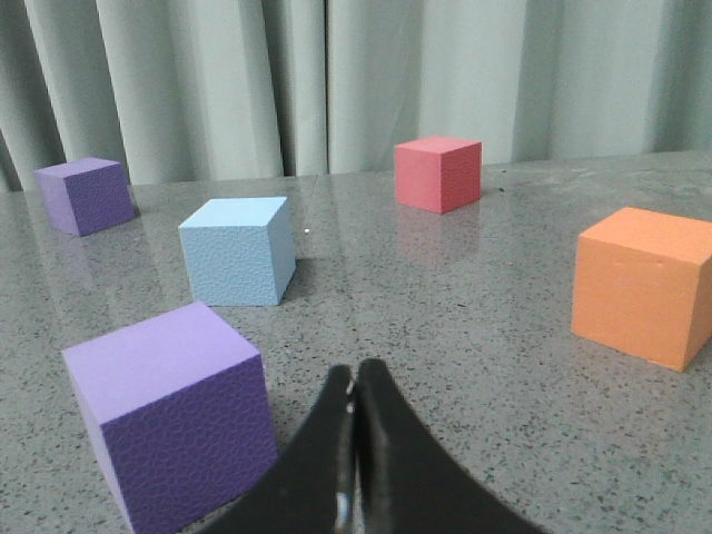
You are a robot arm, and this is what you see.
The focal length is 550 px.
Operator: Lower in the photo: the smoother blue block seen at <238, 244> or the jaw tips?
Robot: The jaw tips
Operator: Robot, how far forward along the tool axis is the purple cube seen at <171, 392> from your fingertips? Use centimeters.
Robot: 6.8 cm
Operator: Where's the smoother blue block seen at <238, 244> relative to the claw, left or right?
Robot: Left
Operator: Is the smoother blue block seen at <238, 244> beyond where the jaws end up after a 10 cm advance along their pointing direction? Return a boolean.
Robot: True
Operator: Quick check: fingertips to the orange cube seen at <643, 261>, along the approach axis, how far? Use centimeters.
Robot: 16.1 cm
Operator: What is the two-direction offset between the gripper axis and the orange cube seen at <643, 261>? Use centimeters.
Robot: 14.1 cm right; 3.0 cm down
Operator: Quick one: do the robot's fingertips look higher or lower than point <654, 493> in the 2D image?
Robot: Higher
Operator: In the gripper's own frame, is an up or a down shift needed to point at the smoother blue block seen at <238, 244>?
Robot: Down
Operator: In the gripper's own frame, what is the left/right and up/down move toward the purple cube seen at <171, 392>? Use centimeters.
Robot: 6.8 cm left; 4.4 cm down
